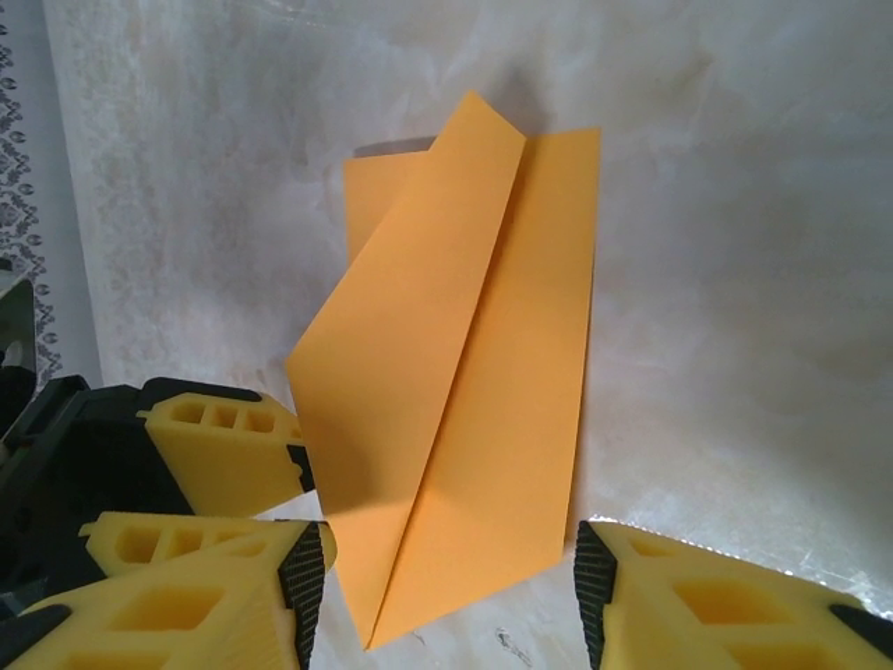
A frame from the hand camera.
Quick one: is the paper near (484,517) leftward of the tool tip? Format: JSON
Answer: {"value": false}
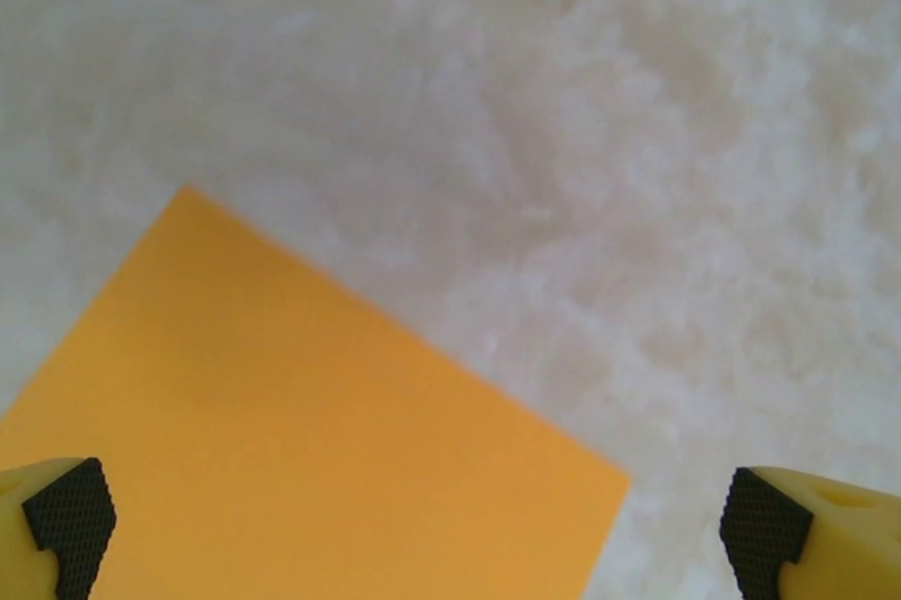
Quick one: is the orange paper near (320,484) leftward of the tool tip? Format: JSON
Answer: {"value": true}
